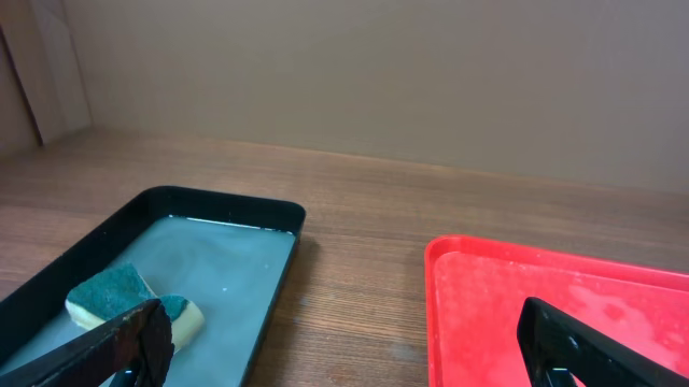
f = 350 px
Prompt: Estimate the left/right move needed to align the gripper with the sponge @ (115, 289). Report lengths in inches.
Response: The lateral offset of the sponge @ (115, 289) from the gripper fingertips is 7.0 inches to the left.

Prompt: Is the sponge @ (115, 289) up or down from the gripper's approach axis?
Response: In the gripper's frame, pointing straight at the sponge @ (115, 289) requires the gripper to move down.

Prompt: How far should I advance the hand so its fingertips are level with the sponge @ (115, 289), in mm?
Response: Measured along the approach axis, the fingertips are short of the sponge @ (115, 289) by 139 millimeters.

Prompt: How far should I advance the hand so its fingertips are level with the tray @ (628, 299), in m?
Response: Along the gripper's pointing direction, the tray @ (628, 299) lies ahead of the fingertips by 0.199 meters.

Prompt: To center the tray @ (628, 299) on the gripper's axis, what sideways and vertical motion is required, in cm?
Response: To line the gripper up with the tray @ (628, 299) in its own frame, it should move 28.9 centimeters to the right and 17.9 centimeters down.

